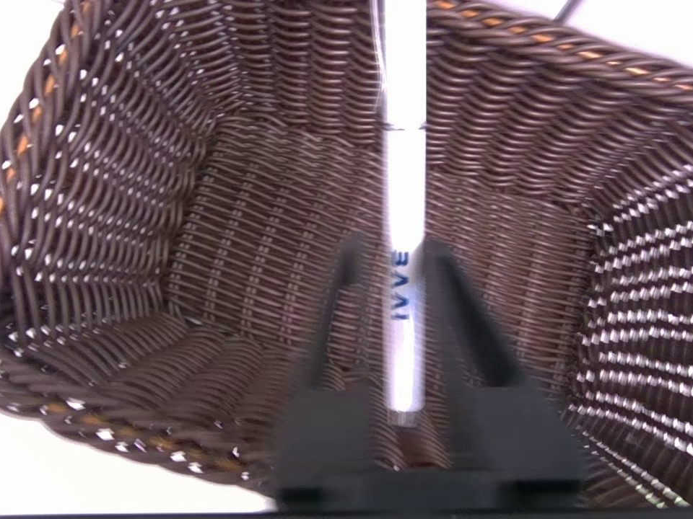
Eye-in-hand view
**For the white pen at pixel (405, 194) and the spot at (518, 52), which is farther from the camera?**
spot at (518, 52)

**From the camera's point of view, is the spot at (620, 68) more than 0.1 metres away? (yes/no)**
Yes.

